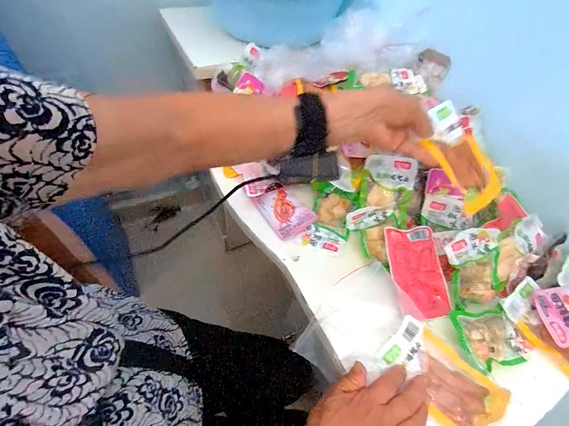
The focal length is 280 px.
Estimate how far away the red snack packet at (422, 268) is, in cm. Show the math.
Edges: (402, 229), (428, 320)
Real size ~ 14.3 cm
Size in pixels = sqrt((428 - 402)**2 + (320 - 229)**2) = 95 px
Distance = focal length * real size / size in pixels = 280 * 14.3 / 95 = 42.1 cm
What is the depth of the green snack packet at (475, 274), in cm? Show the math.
Edges: (468, 228), (466, 310)
Real size ~ 11.7 cm
Size in pixels = sqrt((468 - 466)**2 + (310 - 228)**2) = 82 px
Distance = focal length * real size / size in pixels = 280 * 11.7 / 82 = 40.0 cm
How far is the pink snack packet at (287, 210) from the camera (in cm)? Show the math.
Edges: (267, 191), (300, 233)
Real size ~ 9.3 cm
Size in pixels = sqrt((300 - 267)**2 + (233 - 191)**2) = 53 px
Distance = focal length * real size / size in pixels = 280 * 9.3 / 53 = 49.1 cm
